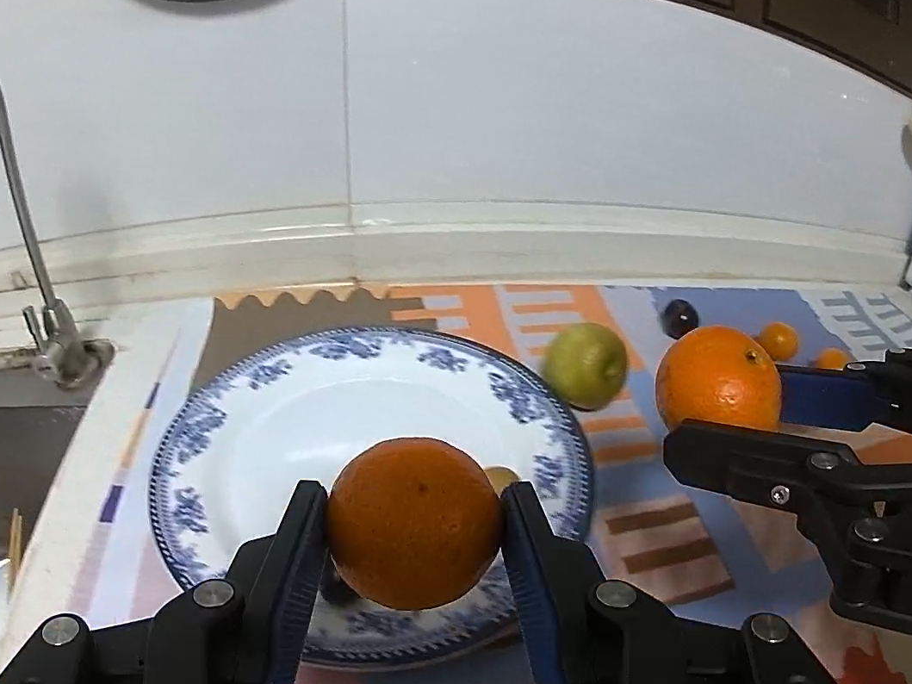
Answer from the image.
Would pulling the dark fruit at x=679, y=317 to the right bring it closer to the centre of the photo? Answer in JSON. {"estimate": "no"}
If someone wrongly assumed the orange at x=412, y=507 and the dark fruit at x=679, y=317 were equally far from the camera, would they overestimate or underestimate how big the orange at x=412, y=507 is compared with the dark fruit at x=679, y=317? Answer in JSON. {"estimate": "overestimate"}
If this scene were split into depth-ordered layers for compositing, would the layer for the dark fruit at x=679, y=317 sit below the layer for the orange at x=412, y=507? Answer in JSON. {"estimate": "yes"}
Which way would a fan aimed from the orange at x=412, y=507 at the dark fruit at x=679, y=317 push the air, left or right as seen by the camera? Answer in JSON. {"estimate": "right"}
